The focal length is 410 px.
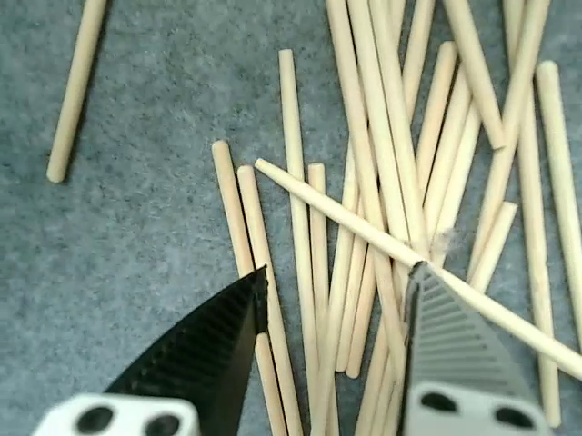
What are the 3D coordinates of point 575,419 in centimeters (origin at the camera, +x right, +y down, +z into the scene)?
(11.8, 8.3, 16.8)

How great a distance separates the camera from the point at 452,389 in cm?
7.8

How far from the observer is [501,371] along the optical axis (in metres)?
0.082

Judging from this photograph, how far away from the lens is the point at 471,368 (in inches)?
3.30

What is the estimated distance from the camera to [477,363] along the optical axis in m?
0.085

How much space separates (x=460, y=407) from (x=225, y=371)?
4.9 cm

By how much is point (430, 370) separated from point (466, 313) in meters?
0.023

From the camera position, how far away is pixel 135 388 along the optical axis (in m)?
0.085

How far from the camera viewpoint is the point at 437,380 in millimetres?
82

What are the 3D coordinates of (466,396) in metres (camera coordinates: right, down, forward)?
(0.032, 0.033, 0.076)

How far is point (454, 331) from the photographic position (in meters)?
0.096

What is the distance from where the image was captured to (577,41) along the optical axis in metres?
0.136

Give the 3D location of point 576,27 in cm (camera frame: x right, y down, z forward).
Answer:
(9.5, -6.3, 13.5)

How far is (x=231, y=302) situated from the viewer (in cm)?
11.8
